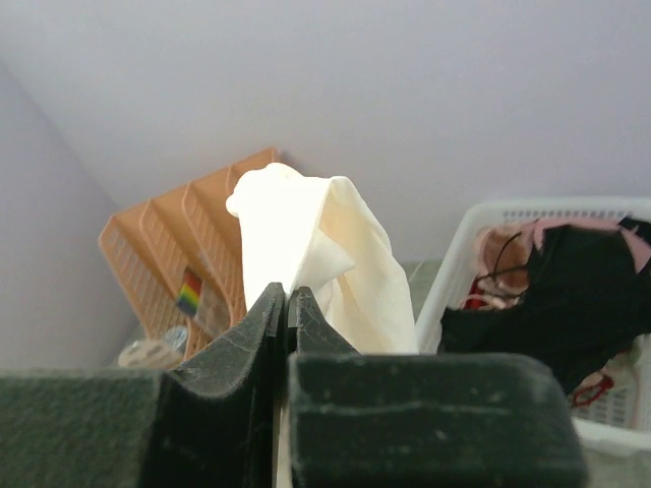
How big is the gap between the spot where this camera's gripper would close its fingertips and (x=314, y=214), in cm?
2.9

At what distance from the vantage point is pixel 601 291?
51.0 cm

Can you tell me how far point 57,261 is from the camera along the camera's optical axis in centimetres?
85.2

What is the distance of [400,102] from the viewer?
639mm

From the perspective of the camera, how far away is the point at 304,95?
2.219 ft

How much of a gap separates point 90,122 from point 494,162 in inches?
29.44

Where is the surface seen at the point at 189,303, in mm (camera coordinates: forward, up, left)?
(744, -101, 232)

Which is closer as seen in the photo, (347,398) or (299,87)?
(347,398)

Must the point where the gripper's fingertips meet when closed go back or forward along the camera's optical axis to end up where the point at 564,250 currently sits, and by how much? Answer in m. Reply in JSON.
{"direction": "forward", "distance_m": 0.393}

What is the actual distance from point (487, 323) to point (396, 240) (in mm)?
282

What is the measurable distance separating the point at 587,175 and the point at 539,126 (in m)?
0.102

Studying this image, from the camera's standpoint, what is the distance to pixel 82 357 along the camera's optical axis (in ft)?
2.872

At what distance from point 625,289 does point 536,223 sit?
0.147m

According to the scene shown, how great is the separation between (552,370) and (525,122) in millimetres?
326

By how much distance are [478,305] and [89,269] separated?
77.2 cm

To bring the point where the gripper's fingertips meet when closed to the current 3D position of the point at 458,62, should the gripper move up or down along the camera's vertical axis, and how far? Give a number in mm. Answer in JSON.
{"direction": "up", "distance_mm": 256}

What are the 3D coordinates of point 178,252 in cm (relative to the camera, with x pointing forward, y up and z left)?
(79.5, -1.6, 26.9)

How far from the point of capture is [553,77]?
1.838ft

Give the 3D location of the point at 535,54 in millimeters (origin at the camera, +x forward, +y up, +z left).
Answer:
(549, 234, -258)

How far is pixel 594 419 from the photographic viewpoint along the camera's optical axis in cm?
49.8

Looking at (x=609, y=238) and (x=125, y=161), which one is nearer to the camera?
(x=609, y=238)

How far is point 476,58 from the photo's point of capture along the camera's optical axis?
0.572 metres

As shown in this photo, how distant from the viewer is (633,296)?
1.659ft

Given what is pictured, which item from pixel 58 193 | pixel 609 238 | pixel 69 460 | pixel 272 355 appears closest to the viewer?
pixel 69 460

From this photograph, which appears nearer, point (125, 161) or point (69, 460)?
point (69, 460)

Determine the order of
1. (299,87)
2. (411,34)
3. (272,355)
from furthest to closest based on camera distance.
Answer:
(299,87)
(411,34)
(272,355)

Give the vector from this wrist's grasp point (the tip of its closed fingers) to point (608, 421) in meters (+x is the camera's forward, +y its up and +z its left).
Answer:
(0.343, -0.176, -0.321)
